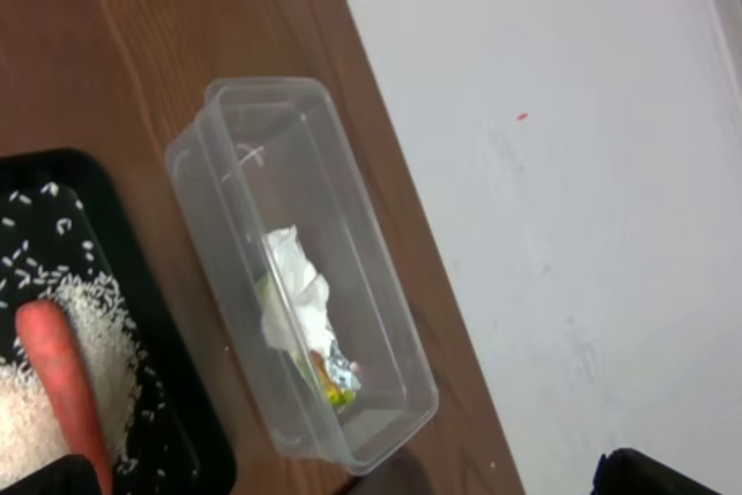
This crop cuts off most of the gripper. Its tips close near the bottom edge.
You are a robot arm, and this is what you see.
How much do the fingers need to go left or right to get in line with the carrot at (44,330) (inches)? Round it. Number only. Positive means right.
-8
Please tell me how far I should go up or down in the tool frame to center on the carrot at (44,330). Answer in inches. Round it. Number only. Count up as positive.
-4
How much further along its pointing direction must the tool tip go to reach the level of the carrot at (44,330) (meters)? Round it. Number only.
0.22
